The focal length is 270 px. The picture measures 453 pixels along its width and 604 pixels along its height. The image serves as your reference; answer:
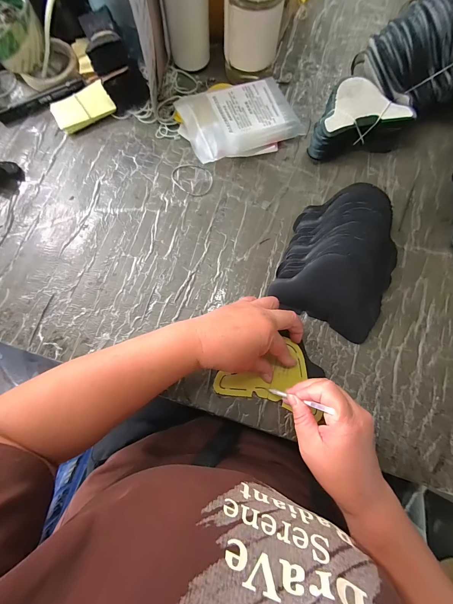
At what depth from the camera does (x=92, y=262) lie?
387mm

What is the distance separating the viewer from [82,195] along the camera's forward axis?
0.409 m

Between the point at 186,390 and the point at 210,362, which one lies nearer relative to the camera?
the point at 210,362

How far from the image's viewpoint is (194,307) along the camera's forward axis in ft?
1.224

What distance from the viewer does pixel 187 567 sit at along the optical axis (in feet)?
0.555

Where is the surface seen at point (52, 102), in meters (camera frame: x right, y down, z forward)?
(-0.278, -0.320, 0.432)

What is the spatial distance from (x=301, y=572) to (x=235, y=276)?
0.300m

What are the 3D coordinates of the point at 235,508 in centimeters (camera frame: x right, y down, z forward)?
(0.7, 16.2, 21.1)

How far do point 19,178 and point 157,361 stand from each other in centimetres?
37.6

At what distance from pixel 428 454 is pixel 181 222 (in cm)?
44.2

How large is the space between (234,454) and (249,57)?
0.560m

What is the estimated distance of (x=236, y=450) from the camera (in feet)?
1.091

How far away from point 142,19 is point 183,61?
0.140 meters

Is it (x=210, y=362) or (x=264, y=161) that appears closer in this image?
(x=210, y=362)

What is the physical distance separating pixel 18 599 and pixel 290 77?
25.74 inches

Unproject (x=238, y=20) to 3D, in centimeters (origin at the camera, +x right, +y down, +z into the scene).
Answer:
(1.7, -38.1, 36.5)

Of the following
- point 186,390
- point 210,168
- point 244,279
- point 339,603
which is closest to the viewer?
point 339,603

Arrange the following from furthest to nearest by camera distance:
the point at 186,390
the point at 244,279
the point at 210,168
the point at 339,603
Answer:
the point at 210,168, the point at 244,279, the point at 186,390, the point at 339,603

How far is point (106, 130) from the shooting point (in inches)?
17.15

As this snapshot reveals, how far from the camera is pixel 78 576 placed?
153mm

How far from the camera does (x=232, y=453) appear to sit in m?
0.327

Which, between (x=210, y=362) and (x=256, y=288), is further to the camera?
(x=256, y=288)

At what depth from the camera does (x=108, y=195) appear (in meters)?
0.410
